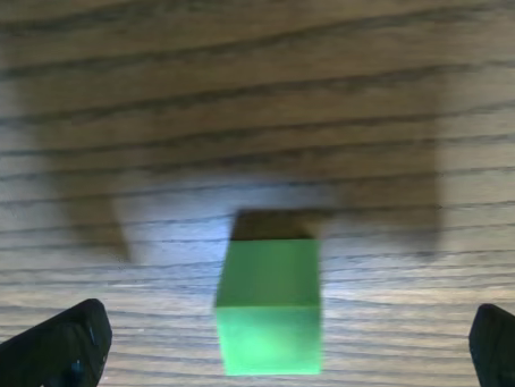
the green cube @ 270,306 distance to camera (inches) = 3
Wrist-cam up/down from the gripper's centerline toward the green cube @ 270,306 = up
